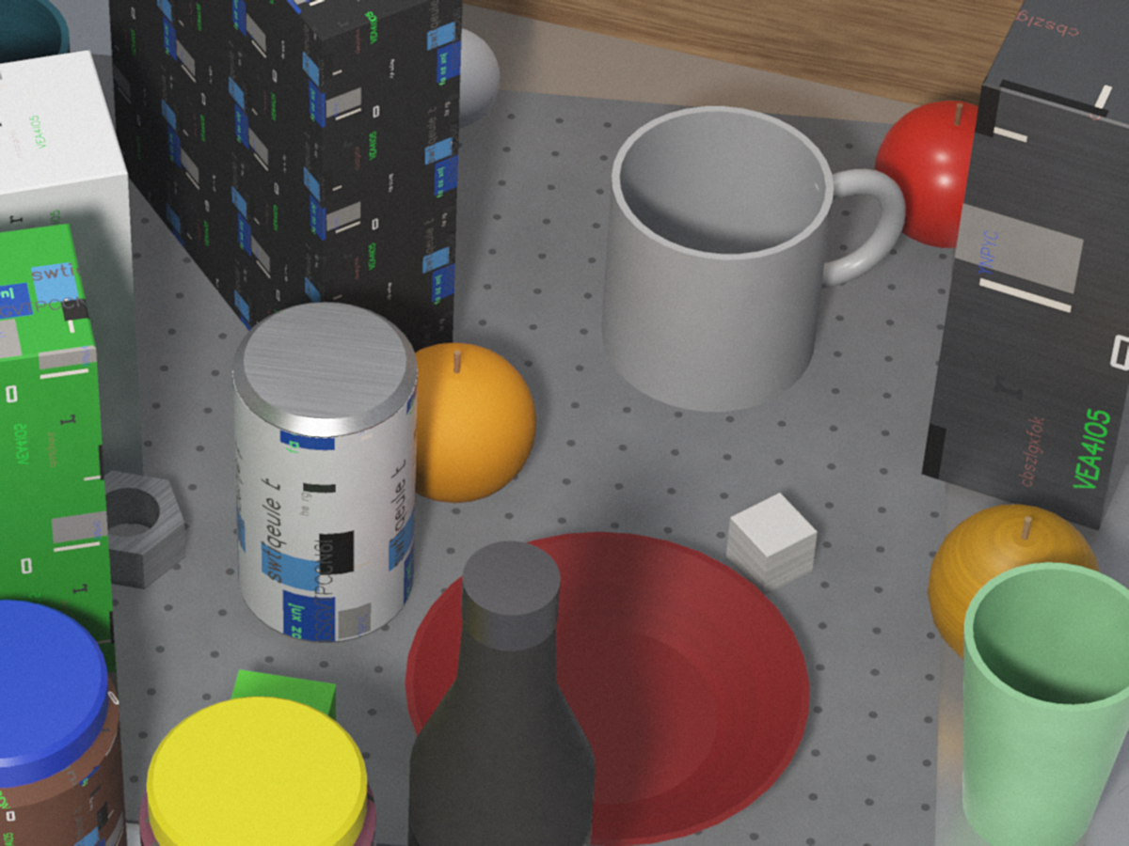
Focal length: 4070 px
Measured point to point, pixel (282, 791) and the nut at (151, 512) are 0.28 meters apart.
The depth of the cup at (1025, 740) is 1.41 meters.
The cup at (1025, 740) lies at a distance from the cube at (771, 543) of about 0.16 meters.
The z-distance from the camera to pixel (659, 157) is 1.61 meters.
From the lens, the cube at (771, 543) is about 1.53 meters away.
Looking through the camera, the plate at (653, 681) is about 1.51 meters away.
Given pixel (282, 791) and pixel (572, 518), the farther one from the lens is pixel (572, 518).
